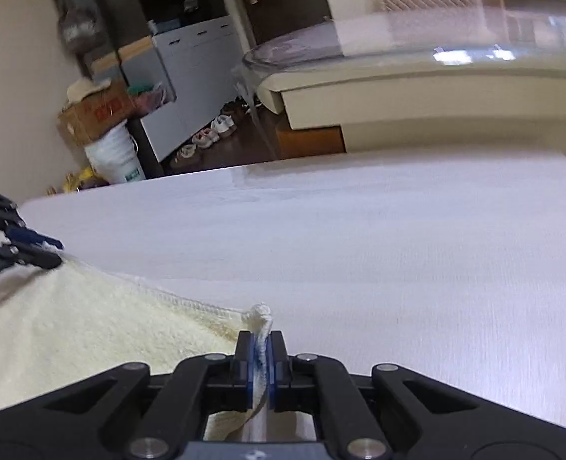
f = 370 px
Prompt: Camera-to-white bucket at (116, 157) range? Don't use digits.
Response: two thousand twenty-six millimetres

Prompt: Using depth, how far is the cardboard box at (97, 111) from the spot at (101, 8)? Don't use digits.
Response: nine hundred sixty-two millimetres

Prompt: What's the length of the vector from the spot at (353, 202) to the spot at (65, 241)? Don't use digits.
Response: two hundred eighty-one millimetres

Prompt: Which has the larger depth value, the cardboard box at (97, 111) or the spot at (65, 241)?
Response: the cardboard box at (97, 111)

Prompt: The spot at (419, 419) closer than the spot at (81, 193)? Reply YES or NO.
Response: YES

